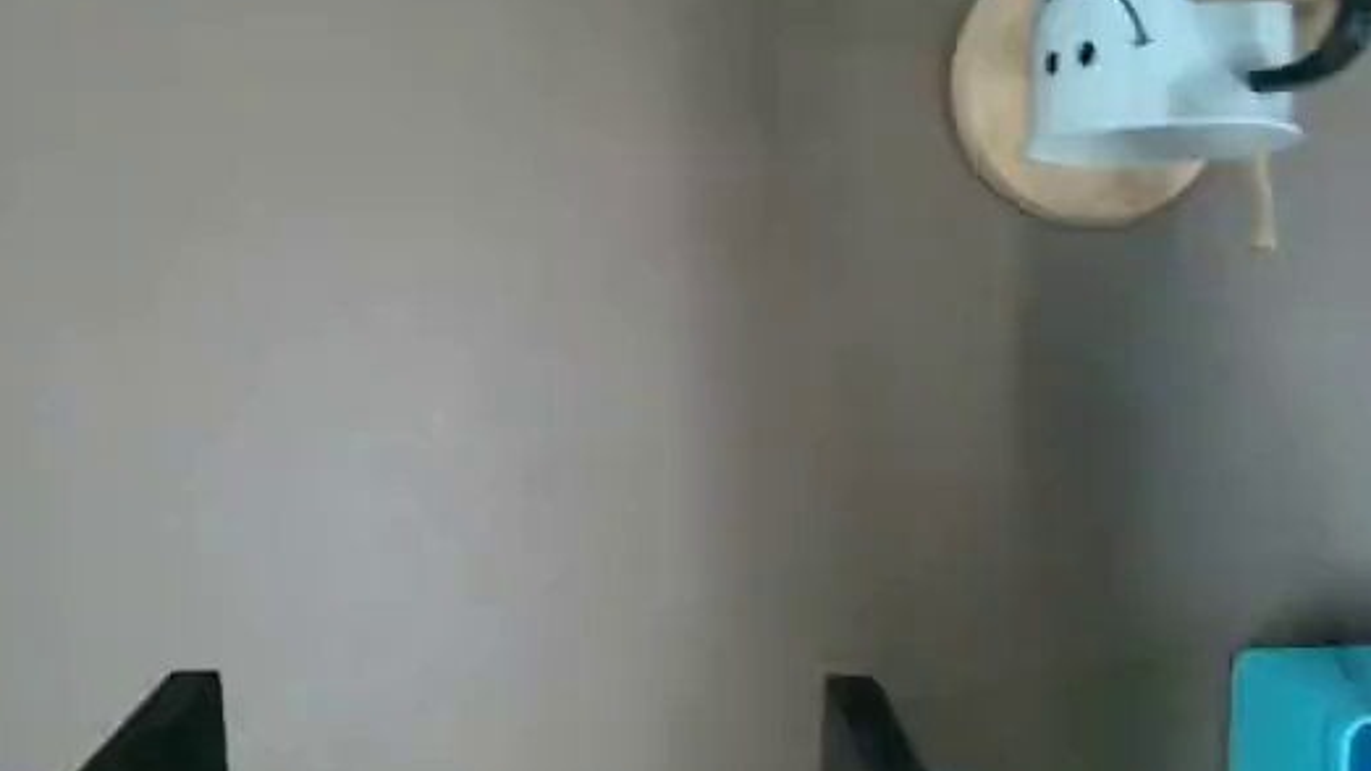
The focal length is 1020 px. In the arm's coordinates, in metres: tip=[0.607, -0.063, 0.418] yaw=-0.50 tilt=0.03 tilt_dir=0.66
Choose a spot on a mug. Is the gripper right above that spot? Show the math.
Mug: at (1146, 74)
Spot straight below the gripper: (572, 377)
Offset right in the image ≈ 0.206 m
Offset up in the image ≈ 0.128 m
Image right, in the arm's axes = (cos(yaw), sin(yaw)) = (cos(-0.50), sin(-0.50)) = (0.878, -0.479)
Image up, in the arm's axes = (-sin(yaw), cos(yaw)) = (0.479, 0.878)
Move = offset right · image right + offset up · image up = 0.206 · (0.878, -0.479) + 0.128 · (0.479, 0.878) = (0.242, 0.014) m
Goal = tip + move = (0.607, -0.063) + (0.242, 0.014) = (0.849, -0.049) m
Length of the move = √(0.242² + 0.014²) = 0.242 m
Lined up (within 0.02 m)? 0.242 ≥ 0.02, so no
